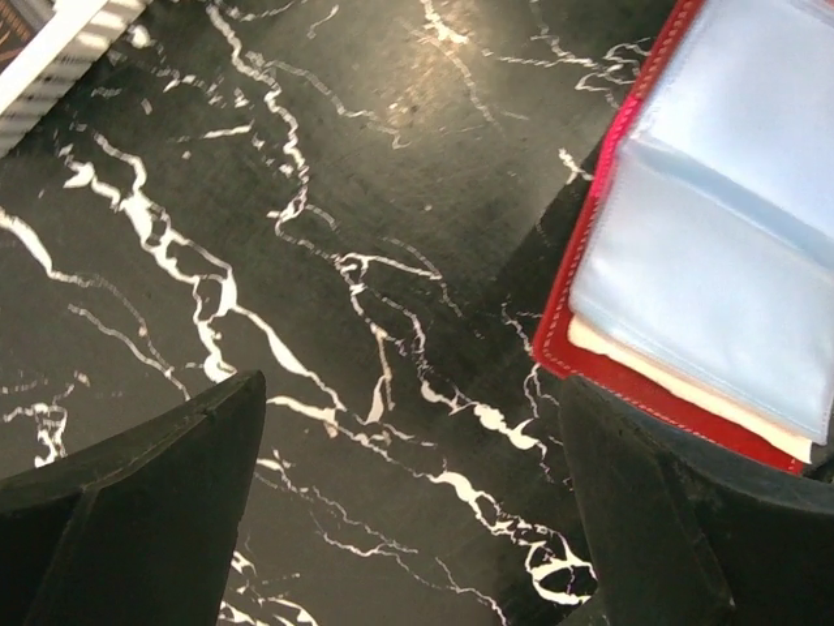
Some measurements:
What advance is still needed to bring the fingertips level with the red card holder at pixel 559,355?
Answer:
0.8 in
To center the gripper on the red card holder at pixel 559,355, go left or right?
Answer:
right
